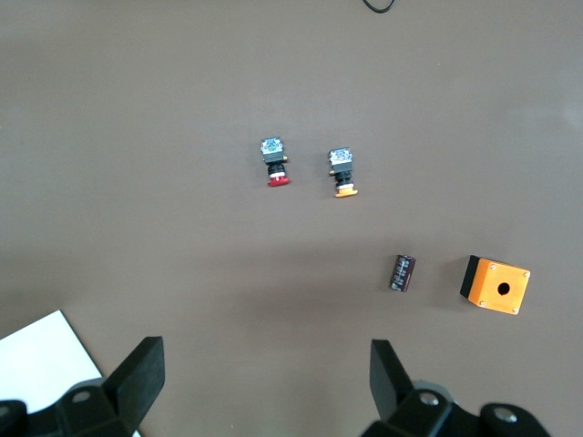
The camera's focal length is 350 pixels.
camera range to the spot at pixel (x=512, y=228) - 63.6 cm
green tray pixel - green tray not found
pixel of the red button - (x=276, y=161)
